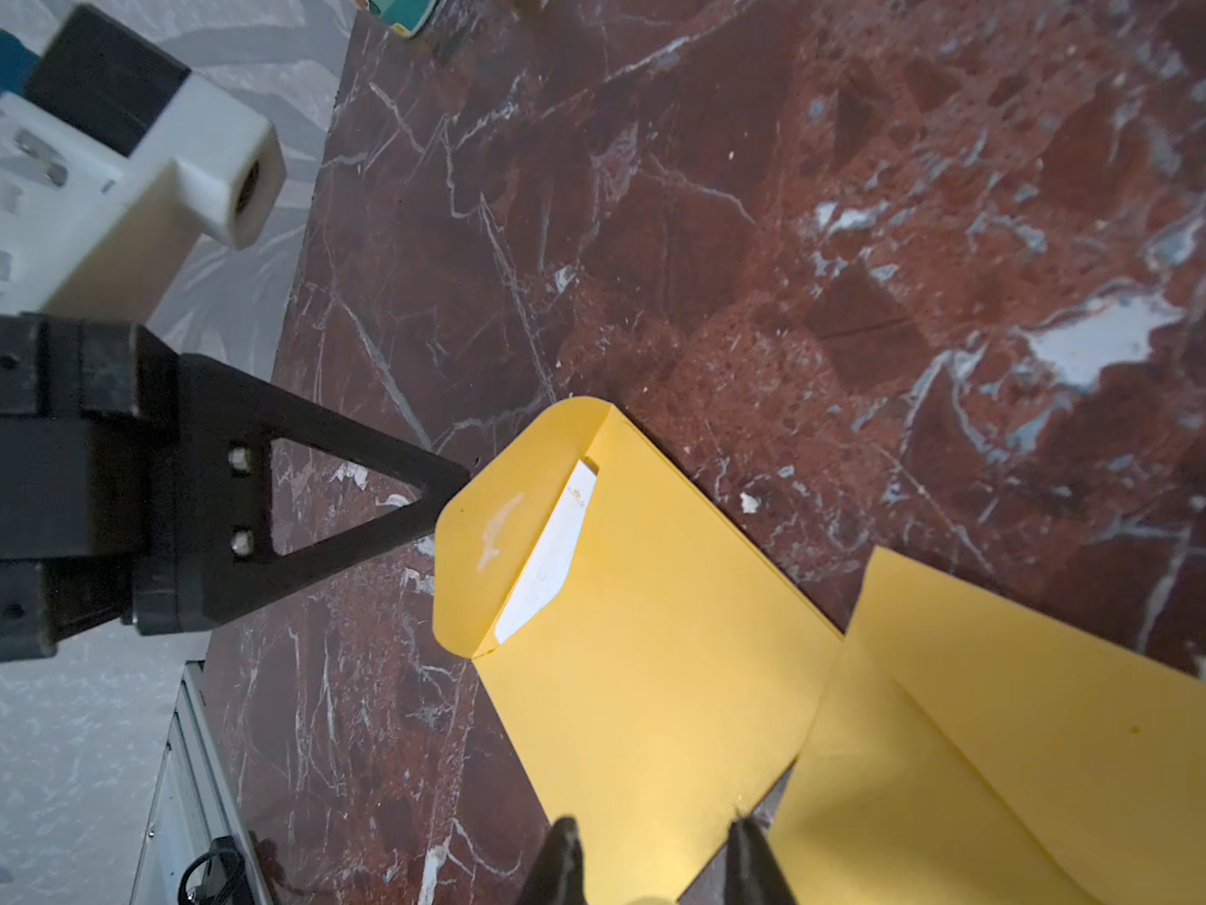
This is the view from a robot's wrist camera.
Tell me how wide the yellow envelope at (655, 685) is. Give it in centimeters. 12.7 cm
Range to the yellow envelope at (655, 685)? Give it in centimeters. 16.4 cm
